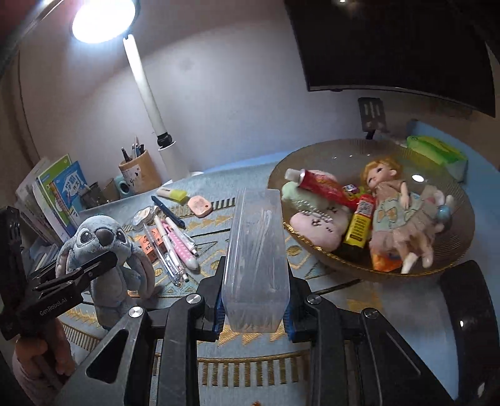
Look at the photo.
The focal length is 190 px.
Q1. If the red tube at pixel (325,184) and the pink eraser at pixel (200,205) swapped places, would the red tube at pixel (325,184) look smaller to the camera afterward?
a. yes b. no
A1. a.

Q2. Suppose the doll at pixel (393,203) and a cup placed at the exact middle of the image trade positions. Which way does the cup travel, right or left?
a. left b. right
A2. b.

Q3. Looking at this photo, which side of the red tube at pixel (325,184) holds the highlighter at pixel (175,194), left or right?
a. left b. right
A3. a.

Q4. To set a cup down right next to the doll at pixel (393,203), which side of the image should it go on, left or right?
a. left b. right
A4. b.

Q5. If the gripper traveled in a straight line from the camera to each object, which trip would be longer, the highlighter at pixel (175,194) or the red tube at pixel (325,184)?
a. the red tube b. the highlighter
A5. b.

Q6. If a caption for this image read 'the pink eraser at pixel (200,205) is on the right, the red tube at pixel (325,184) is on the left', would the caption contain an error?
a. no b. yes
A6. b.

